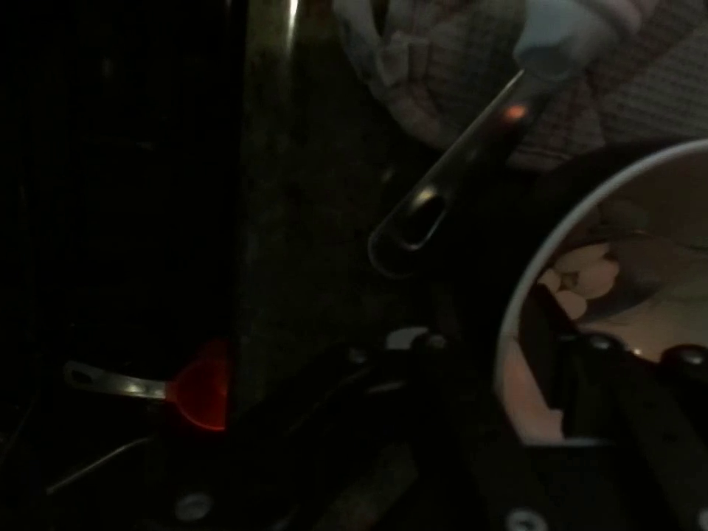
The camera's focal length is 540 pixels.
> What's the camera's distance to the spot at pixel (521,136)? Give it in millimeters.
About 181 mm
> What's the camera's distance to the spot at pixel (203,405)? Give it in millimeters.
About 353 mm
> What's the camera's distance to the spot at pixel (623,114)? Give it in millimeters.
About 191 mm
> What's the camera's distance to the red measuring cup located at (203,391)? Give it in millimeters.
About 352 mm
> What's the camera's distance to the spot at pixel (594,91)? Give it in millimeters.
About 186 mm
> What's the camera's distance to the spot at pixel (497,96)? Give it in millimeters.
About 172 mm
